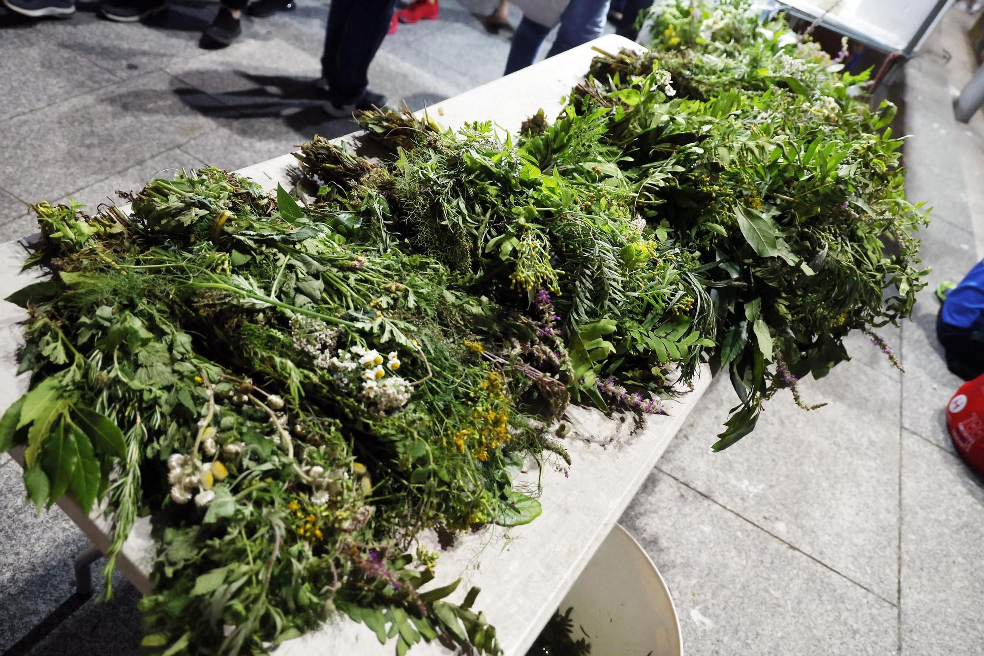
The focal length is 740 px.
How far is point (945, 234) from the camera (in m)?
2.652
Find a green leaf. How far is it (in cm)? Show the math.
Location: (59, 460)
Endpoints: (49, 506), (62, 423)
Size in pixels = sqrt((62 - 49)^2 + (506 - 423)^2) = 84 px
Actual size ≈ 7.8 cm
Distance from the camera = focal length * actual size / size in pixels = 740 * 7.8 / 84 = 68.7 cm
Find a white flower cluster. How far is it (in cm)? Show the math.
Location: (372, 376)
Endpoints: (337, 355), (408, 400)
Size in pixels = sqrt((408 - 337)^2 + (400 - 355)^2) = 84 px
Actual size ≈ 8.9 cm
Distance from the camera = focal length * actual size / size in pixels = 740 * 8.9 / 84 = 78.4 cm
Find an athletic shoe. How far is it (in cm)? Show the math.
Location: (356, 106)
Endpoints: (325, 111), (385, 98)
Size in pixels = sqrt((385 - 325)^2 + (111 - 98)^2) = 61 px
Actual size ≈ 18.4 cm
Distance from the camera = focal length * actual size / size in pixels = 740 * 18.4 / 61 = 223.2 cm
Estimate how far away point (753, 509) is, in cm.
154.8
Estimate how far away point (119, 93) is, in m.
1.939
